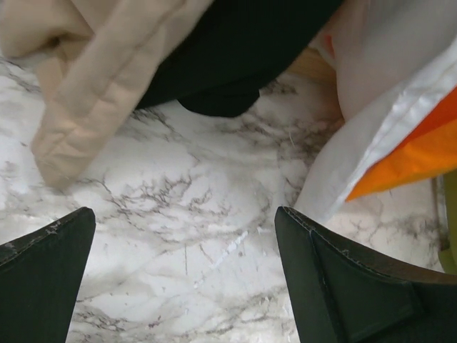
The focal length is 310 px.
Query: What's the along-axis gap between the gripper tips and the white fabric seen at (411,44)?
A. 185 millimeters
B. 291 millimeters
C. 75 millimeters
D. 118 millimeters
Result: D.
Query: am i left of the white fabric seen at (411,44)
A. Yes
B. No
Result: A.
